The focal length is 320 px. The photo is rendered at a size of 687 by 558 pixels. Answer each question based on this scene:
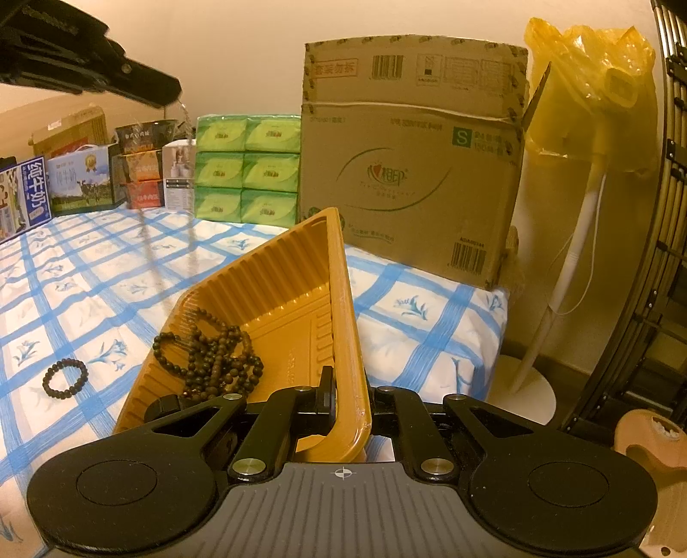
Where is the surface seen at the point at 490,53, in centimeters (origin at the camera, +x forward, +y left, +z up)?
(32.7, -21.4, 35.0)

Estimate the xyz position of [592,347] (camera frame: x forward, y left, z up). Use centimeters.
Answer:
(86.6, -87.9, -18.1)

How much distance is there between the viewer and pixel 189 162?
2.251 ft

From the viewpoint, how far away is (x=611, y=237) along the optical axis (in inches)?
27.59

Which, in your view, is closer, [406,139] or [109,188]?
[406,139]

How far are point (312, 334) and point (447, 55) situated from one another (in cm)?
44.3

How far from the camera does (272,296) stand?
13.72 inches

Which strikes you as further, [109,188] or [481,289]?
[109,188]

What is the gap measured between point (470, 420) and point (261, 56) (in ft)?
5.198

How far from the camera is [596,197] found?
56.2 cm

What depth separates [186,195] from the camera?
0.725 metres

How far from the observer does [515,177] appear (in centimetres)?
40.1

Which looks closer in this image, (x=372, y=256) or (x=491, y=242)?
(x=491, y=242)

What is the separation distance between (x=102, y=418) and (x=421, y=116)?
0.570m

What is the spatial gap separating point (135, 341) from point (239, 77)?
1443mm

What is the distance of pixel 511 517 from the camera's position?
3.7cm

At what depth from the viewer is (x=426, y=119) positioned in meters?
0.429

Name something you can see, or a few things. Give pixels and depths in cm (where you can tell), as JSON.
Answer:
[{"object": "small dark bead bracelet", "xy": [65, 378]}, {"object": "large brown cardboard box", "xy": [412, 172], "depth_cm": 48.3}, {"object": "blue-and-white checked cloth", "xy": [86, 275], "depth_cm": 44.5}, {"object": "ribbed orange plastic tray", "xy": [275, 296], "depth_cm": 34.8}, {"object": "thin pale bead chain", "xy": [189, 206]}]
